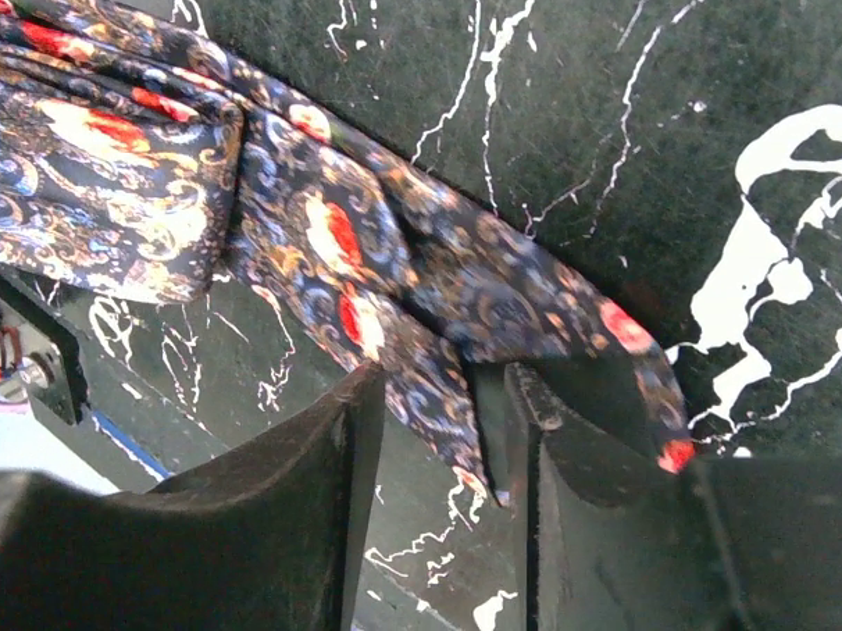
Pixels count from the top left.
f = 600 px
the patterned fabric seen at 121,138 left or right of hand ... left
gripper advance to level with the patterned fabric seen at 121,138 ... 1.3 inches
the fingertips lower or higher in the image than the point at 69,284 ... lower
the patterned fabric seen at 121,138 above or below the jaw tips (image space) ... above
